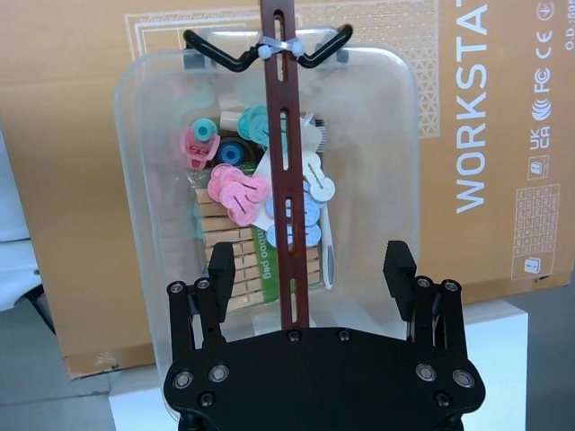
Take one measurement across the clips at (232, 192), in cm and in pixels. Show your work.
Actual size: about 5.2 cm
Endpoints: (209, 181), (257, 205)
Apparent size = sqrt((257 - 209)^2 + (205 - 181)^2) = 54 px
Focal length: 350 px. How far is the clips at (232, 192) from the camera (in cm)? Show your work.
Distance = focal length * actual size / apparent size = 350 * 5.2 / 54 = 33.7 cm
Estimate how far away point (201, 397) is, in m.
0.10
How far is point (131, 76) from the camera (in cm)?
20.5
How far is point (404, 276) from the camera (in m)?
0.16
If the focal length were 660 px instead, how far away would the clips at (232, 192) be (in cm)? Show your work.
Distance = focal length * actual size / apparent size = 660 * 5.2 / 54 = 63.6 cm
